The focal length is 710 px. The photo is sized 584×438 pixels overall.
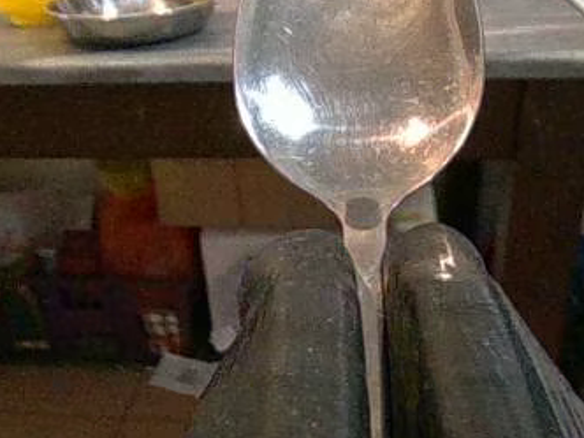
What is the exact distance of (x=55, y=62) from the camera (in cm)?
59.3

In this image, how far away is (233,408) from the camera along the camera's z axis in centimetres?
6.3

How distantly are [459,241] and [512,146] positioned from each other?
20.89 inches

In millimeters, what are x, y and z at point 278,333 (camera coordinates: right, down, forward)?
(-1, 11, 70)

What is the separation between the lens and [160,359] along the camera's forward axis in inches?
51.44

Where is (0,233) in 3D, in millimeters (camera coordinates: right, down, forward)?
(-510, 25, 1258)

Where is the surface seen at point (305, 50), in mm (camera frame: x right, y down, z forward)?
(2, -28, 118)

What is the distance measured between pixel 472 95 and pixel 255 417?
7.4 centimetres

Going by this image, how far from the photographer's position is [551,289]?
25.87 inches

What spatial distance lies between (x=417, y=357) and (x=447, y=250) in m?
0.023

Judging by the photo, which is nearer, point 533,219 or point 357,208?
point 357,208

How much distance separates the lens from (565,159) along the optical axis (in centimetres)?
59.3

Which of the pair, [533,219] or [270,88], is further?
[533,219]

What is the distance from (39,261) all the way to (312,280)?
4.233 feet

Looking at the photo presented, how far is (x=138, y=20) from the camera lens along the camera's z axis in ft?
1.947

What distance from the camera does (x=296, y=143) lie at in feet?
0.383

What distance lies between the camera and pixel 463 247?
91 mm

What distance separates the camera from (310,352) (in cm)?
6.7

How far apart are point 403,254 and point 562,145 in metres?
0.540

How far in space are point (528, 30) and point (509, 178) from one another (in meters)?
0.125
